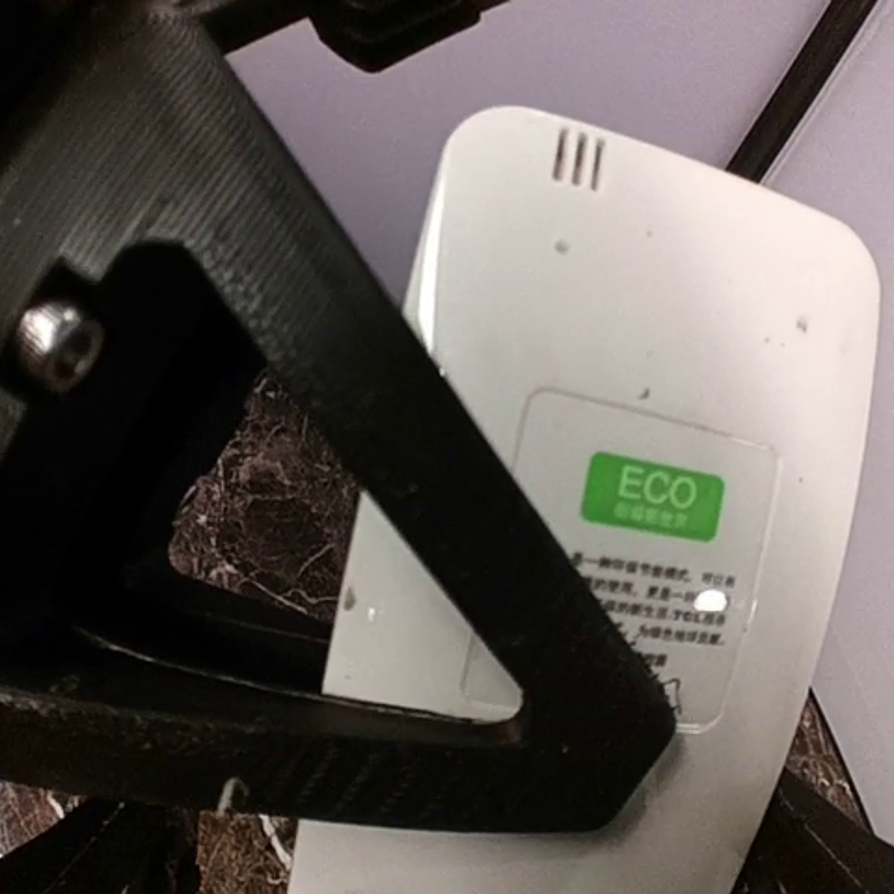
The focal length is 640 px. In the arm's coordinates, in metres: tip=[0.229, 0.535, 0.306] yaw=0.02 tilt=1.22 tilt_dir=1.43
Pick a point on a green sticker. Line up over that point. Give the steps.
Green sticker: pixel (639, 494)
Spot straight below the gripper: (452, 771)
Offset right in the picture ~ -0.007 m (as if seen from straight overhead; perspective puts the point's pixel right of the landing spot)
Offset up in the picture ~ 0.010 m
Picture right, in the arm's axes = (cos(yaw), sin(yaw)) = (cos(0.02), sin(0.02)) = (1.000, 0.020)
Picture up, in the arm's axes = (-sin(yaw), cos(yaw)) = (-0.020, 1.000)
Move = offset right * picture right + offset up * picture up = -0.007 * (1.000, 0.020) + 0.010 * (-0.020, 1.000) = (-0.007, 0.010) m
Target = tip + move = (0.229, 0.535) + (-0.007, 0.010) = (0.222, 0.545) m
Length of the move = sqrt((-0.007)**2 + 0.010**2) = 0.012 m
Lined up already (within 0.02 m)? 0.012 < 0.02, so yes
